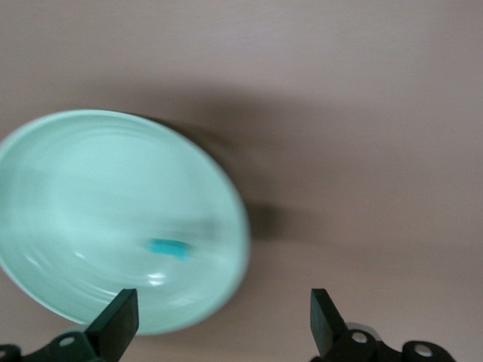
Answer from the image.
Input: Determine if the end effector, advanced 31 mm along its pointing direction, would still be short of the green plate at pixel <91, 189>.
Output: Yes.
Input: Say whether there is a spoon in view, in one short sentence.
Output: No, there is no spoon in view.
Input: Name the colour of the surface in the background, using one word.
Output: Beige
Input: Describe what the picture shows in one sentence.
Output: A pale green, round dish with a small teal object in it sits on a plain beige surface, with two black gripper fingers at the bottom edge.
